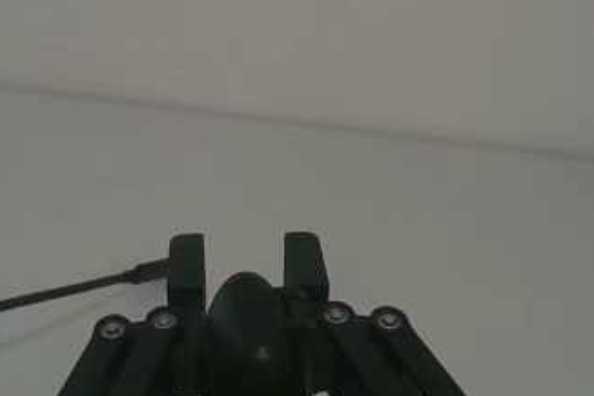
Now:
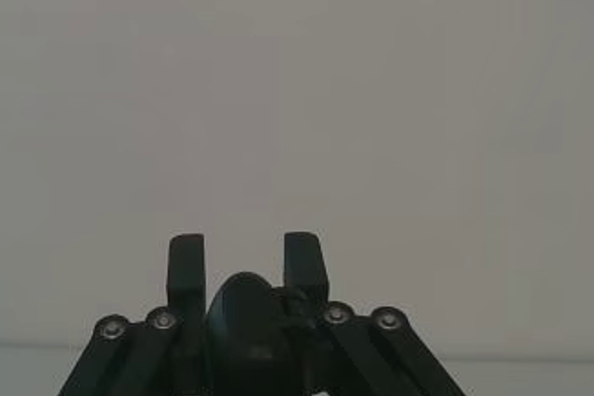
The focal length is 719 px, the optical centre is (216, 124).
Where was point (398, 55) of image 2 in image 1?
out of view
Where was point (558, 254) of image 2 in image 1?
[339, 26]
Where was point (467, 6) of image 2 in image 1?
out of view
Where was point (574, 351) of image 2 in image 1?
[332, 118]
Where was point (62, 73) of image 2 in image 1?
out of view
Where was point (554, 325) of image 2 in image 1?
[321, 93]
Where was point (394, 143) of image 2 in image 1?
out of view
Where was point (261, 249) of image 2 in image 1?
out of view
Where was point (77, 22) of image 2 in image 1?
out of view
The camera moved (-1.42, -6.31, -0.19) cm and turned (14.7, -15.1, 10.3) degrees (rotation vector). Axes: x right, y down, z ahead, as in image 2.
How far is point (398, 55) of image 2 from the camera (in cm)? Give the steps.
In image 1: out of view, so can't triangulate
Estimated depth ≈ 54.3 cm
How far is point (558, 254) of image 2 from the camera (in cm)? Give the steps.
In image 1: (339, 26)
Lens distortion: small
With the camera's turn undone = (339, 26) rotated by (-14.7, 15.1, -10.3) degrees = (542, 171)
Parallax in y = 171 - 254 = -83 px
Pixels from centre = 171 - 124 = 47 px
Depth = (focal length × move down - pixels from centre × move ahead) / parallax = (719 × (-6.31) - 47 × (-0.19)) / (-83) = (-4536.89 - (-8.93)) / (-83) = -4527.96 / (-83) = 54.6 cm
